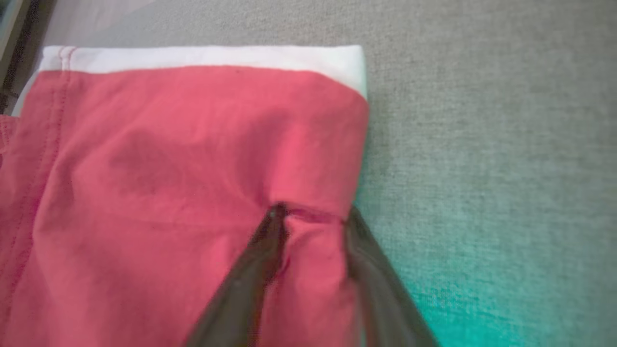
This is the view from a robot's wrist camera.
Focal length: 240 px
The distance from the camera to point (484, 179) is 0.082 meters.
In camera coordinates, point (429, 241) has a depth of 0.086 meters.
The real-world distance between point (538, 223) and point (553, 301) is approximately 0.024 meters.
